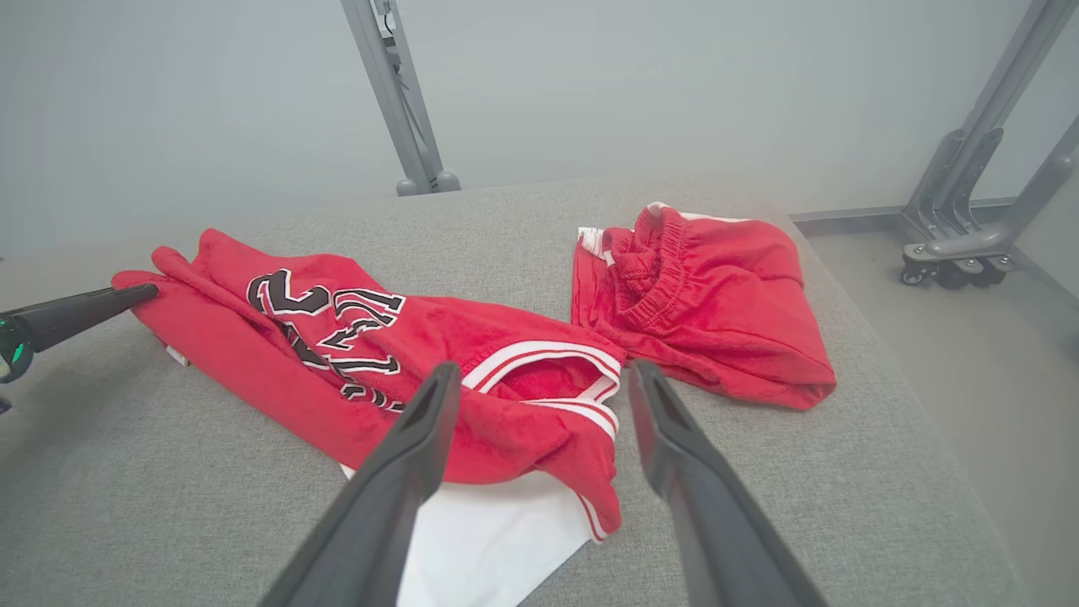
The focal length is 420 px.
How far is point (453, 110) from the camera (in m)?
0.677
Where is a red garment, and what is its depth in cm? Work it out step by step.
Location: (687, 281)
Opposite edges: (574, 278), (815, 321)
Size in the image = sqrt((815 - 574)^2 + (321 - 278)^2) = 245 px
Real size ≈ 16.4 cm
Depth = focal length * real size / size in the image = 420 * 16.4 / 245 = 28.1 cm
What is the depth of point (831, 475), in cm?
20.8
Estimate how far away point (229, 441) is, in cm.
26.7
